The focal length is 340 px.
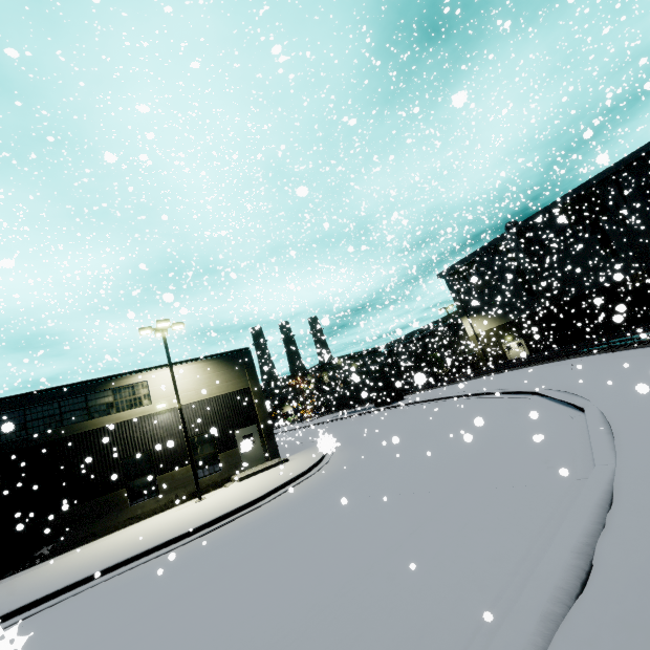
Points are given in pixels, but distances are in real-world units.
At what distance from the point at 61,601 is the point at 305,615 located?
881 cm

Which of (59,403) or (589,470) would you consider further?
(59,403)

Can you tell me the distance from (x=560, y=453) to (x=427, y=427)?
9909 mm

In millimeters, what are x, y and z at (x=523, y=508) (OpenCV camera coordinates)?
(3759, 3506, 6418)

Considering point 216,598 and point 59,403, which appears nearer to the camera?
point 216,598

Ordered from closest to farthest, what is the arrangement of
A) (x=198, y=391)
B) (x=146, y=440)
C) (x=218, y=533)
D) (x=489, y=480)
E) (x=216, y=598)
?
(x=216, y=598) → (x=489, y=480) → (x=218, y=533) → (x=146, y=440) → (x=198, y=391)

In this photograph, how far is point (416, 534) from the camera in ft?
22.2

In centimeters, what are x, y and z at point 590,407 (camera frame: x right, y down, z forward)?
(833, 261, 1065)

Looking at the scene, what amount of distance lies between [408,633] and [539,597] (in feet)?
5.45

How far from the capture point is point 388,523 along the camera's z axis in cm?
771

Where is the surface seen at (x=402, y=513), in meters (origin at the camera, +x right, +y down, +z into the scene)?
(1.83, 4.52, 8.05)

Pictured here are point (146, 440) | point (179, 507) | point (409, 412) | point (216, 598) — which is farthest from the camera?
point (409, 412)

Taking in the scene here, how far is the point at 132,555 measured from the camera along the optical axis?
1068cm

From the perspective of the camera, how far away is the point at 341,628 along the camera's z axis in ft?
15.4

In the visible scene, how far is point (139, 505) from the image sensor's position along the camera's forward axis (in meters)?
17.9

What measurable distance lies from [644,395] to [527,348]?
38.1 m

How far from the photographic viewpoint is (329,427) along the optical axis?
38423 millimetres

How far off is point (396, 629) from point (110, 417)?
760 inches

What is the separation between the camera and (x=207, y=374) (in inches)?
860

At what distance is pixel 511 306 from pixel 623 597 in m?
47.4

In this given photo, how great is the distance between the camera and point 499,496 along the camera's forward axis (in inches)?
286

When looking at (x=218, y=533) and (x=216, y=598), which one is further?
(x=218, y=533)

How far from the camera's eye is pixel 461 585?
4827 millimetres
